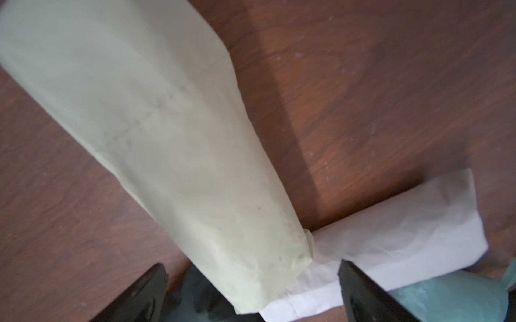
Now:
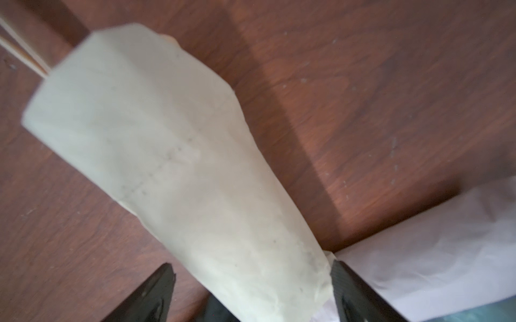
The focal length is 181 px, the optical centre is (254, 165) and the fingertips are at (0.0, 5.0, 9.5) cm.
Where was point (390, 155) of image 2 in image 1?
[369, 141]
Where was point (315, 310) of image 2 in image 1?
[290, 281]
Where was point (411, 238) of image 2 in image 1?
[380, 219]
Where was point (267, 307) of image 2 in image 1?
[247, 273]
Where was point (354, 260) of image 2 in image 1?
[329, 237]
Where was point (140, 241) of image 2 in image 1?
[116, 210]
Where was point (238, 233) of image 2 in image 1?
[224, 196]
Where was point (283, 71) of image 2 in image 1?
[279, 41]
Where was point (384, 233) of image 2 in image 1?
[357, 215]
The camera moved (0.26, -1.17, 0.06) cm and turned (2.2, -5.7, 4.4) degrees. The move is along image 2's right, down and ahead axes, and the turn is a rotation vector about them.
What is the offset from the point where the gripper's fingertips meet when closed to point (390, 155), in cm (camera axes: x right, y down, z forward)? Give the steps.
Same point in image 1: (369, 141)
Lens distortion: small
Corrected for the turn = (369, 141) rotated by (-2.2, 5.7, -4.4) degrees = (393, 137)
Disparity in y = 137 − 155 = -18 px
Pixels from centre = 137 − 165 = -28 px
Depth = (focal length × move down − pixels from centre × move ahead) ÷ disparity = (181 × (-1.17) − (-28) × 0.06) ÷ (-18) = (-211.77 − (-1.68)) ÷ (-18) = -210.09 ÷ (-18) = 11.7 cm
Right of the camera = (x − centre x) × depth ÷ focal length = (390 − 254) × 11.7 ÷ 181 = 8.8 cm
Down from the camera = (y − centre y) × depth ÷ focal length = (155 − 165) × 11.7 ÷ 181 = -0.6 cm
From the fingertips = (right, down, depth) − fingertips = (8.8, -0.6, 11.7) − (0.0, 5.0, 9.5) = (8.8, -5.6, 2.2) cm
Between the fingers? no
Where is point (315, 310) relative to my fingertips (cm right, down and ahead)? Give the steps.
Same point in image 1: (290, 281)
Lens distortion: small, but non-square pixels can throw off triangulation
Depth ≈ 10.8 cm
Right of the camera ≈ 3.7 cm
Down from the camera ≈ 8.1 cm
From the fingertips = (right, down, depth) − fingertips = (3.7, 8.1, 10.8) − (0.0, 5.0, 9.5) = (3.7, 3.1, 1.3) cm
Between the fingers? no
